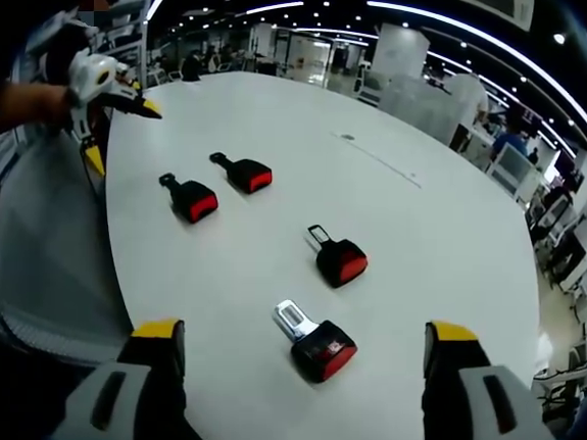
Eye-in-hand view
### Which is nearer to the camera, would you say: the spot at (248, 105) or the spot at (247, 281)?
The spot at (247, 281).

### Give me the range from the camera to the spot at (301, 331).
19.5cm.

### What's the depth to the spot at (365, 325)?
20.6cm.

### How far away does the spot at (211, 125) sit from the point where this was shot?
53.5cm.

